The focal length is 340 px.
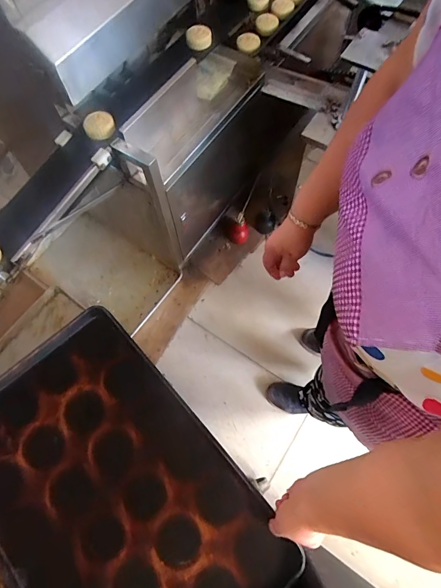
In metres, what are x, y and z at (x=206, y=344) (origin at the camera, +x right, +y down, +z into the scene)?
(-0.058, 0.203, 1.382)

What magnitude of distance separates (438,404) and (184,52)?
109.9 centimetres

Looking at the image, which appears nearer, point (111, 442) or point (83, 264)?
point (111, 442)

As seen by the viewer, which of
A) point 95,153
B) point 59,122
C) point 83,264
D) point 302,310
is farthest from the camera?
point 59,122

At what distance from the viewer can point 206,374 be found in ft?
4.323

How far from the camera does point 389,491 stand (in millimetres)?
360

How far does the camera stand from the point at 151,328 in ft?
4.566

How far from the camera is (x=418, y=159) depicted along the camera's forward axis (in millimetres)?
254

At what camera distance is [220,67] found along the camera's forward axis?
1.070 metres

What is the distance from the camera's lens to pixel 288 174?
1542 mm

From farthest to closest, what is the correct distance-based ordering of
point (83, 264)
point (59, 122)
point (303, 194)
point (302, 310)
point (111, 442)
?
point (59, 122) → point (83, 264) → point (302, 310) → point (111, 442) → point (303, 194)

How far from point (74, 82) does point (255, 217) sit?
920 mm

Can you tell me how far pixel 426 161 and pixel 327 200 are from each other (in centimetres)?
29.4

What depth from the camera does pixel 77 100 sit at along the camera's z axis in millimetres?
813

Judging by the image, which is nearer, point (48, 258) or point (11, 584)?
point (11, 584)

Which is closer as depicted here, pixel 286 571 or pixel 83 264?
pixel 286 571

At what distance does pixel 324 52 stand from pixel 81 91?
128.1 cm

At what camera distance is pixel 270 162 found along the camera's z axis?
62.36 inches

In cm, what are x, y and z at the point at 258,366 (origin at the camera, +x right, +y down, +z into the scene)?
(14.6, 28.3, 134.5)

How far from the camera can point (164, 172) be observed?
0.929m

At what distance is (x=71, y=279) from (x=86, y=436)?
104.8cm

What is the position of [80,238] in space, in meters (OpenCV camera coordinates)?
(-0.650, -0.255, 1.583)

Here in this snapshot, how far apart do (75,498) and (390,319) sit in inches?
25.20
